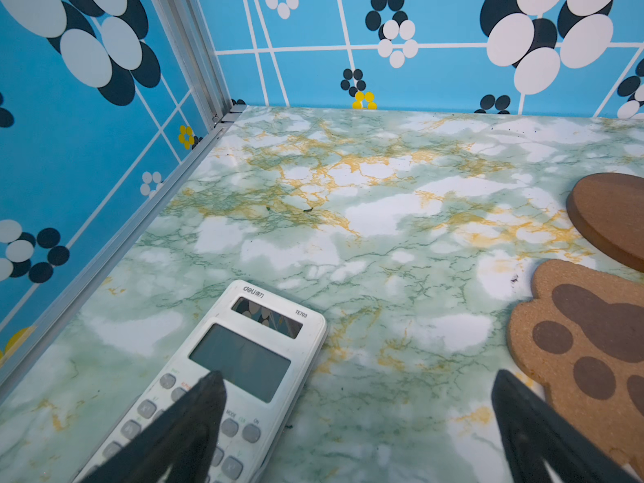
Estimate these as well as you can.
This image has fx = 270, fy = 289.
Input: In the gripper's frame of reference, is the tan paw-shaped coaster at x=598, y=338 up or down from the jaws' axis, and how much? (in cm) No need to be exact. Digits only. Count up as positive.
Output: -5
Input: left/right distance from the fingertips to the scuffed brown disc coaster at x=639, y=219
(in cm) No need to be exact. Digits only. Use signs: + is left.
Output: -24
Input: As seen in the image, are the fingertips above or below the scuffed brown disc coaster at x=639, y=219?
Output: Below
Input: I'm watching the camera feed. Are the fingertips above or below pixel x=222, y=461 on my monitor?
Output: Above
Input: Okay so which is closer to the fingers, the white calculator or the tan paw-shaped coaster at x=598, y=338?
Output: white calculator
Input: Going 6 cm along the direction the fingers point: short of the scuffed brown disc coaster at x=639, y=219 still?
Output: Yes
